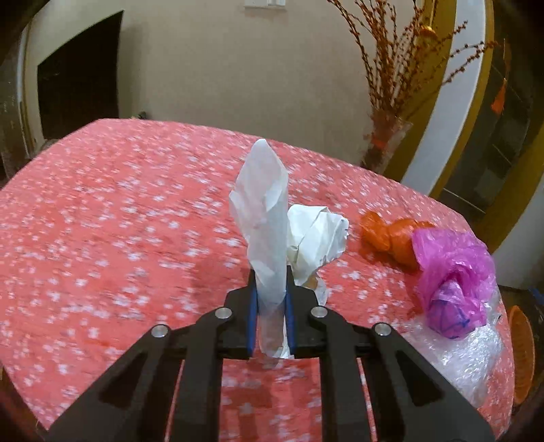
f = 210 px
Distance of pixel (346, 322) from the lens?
Seen from the camera, pixel (346, 322) lies at a depth of 70 millimetres.

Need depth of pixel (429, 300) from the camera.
The range from the camera to pixel (429, 300) is 140 millimetres.

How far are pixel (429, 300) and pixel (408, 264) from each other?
A string stretched from pixel (429, 300) to pixel (408, 264) would measure 88 millimetres.

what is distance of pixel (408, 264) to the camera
Pixel (408, 264) appears at a camera distance of 221 millimetres.

